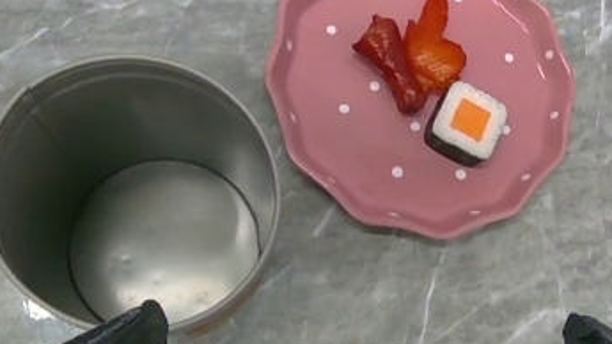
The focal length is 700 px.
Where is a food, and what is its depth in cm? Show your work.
Pixel: (469, 119)
Opposite edges: (451, 156), (483, 91)
Apparent size = sqrt((483 - 451)^2 + (156 - 91)^2) = 72 px
True size: about 4.5 cm
Depth = focal length * true size / apparent size = 700 * 4.5 / 72 = 43.8 cm
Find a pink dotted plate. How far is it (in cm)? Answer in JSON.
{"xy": [346, 133], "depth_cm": 42.6}
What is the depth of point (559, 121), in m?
0.449
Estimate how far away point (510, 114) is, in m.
0.453
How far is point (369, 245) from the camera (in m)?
0.428
